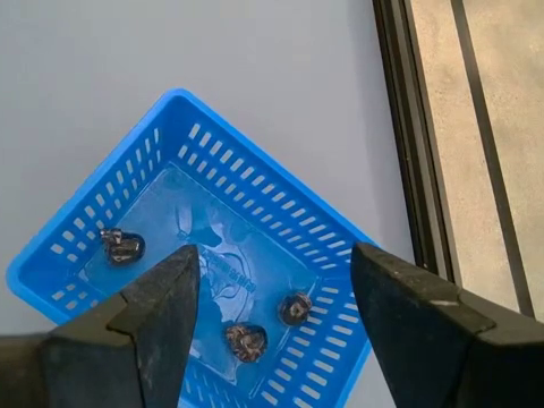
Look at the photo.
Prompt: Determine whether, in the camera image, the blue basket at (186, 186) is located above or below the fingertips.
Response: above

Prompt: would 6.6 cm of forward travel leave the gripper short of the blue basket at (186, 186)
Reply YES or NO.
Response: YES

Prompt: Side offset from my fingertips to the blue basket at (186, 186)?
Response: 0.041 m left

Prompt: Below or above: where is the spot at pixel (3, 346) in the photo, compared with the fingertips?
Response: below

